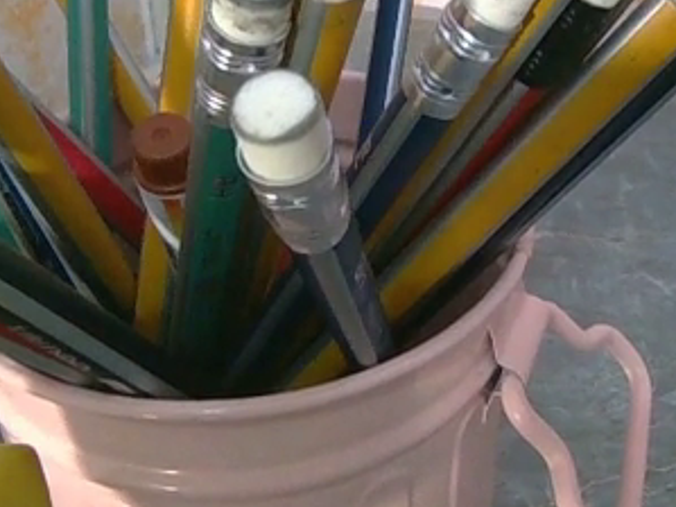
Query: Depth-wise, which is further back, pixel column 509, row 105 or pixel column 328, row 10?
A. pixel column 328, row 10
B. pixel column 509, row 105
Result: B
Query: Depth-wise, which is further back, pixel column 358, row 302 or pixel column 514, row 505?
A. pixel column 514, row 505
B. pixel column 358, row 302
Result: A
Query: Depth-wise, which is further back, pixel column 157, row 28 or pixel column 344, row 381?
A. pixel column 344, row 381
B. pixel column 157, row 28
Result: B
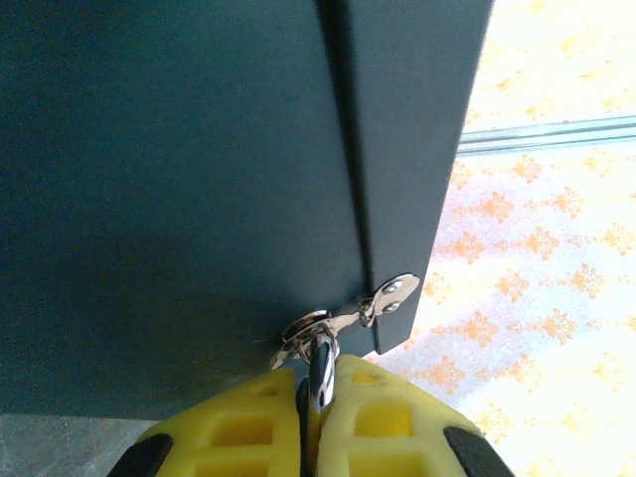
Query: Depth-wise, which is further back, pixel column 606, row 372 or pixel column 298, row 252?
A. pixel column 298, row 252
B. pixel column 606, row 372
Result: B
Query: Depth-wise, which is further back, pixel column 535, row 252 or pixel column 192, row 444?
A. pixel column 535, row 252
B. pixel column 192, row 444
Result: A
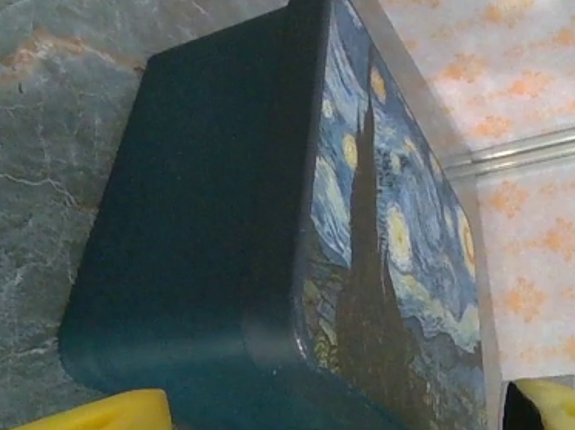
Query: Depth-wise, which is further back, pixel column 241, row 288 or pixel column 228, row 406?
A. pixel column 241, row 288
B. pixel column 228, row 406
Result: B
